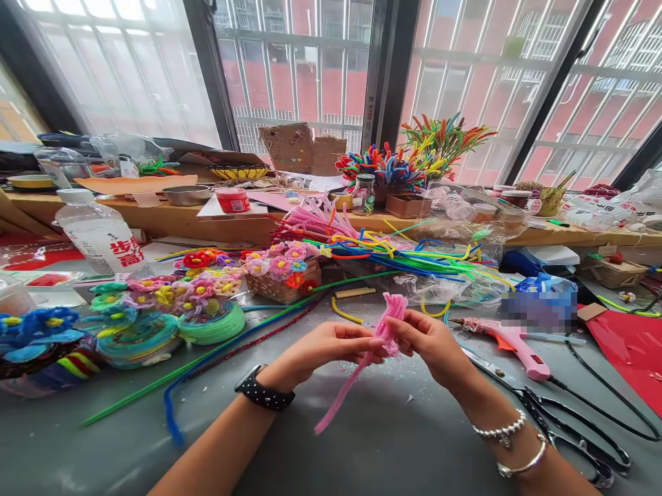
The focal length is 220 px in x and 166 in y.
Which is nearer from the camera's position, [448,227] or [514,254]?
[448,227]

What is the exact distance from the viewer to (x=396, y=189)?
62.7cm

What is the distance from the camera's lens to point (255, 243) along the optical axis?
69.3cm

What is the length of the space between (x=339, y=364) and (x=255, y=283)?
0.766 feet

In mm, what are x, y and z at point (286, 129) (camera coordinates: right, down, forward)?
(-187, -703, 1009)

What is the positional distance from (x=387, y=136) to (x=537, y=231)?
791 millimetres

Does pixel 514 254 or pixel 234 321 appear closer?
pixel 234 321

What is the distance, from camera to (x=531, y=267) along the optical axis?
1.592 ft

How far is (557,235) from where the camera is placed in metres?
0.478

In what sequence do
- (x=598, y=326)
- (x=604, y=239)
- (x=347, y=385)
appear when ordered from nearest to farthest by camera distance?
1. (x=347, y=385)
2. (x=598, y=326)
3. (x=604, y=239)

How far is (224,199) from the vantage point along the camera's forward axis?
503 mm

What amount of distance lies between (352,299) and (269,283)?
0.522 feet

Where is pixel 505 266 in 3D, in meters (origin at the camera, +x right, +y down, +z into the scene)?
(0.497, 0.072, 0.547)

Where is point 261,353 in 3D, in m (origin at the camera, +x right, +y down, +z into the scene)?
(-0.090, 0.190, 0.323)

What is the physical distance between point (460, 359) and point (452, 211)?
450 millimetres

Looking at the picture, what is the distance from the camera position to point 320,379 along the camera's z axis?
0.925 ft

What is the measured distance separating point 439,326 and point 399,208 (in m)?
0.401

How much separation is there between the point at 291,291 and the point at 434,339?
25.7cm

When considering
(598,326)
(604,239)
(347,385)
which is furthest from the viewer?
(604,239)

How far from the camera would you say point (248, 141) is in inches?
42.57

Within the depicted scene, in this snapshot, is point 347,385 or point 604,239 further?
point 604,239

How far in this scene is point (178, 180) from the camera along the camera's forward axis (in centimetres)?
65.7

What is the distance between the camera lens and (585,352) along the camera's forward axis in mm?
292
